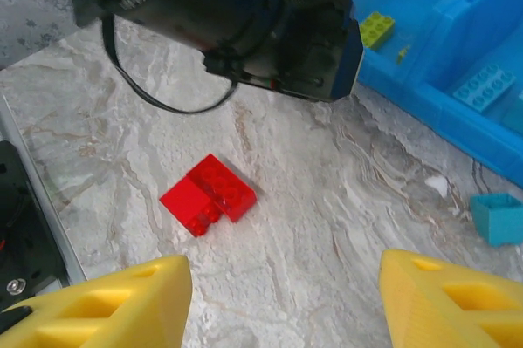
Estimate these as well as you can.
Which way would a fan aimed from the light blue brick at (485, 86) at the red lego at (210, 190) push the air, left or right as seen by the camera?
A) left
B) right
A) left
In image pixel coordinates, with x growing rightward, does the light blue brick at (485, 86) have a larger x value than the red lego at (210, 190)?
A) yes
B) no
A) yes
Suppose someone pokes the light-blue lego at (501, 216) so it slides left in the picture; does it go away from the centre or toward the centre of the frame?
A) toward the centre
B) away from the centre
A) toward the centre
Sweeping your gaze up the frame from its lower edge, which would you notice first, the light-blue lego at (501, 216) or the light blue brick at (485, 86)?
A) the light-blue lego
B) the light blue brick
A) the light-blue lego
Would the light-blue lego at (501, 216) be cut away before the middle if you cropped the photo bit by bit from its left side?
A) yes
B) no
B) no
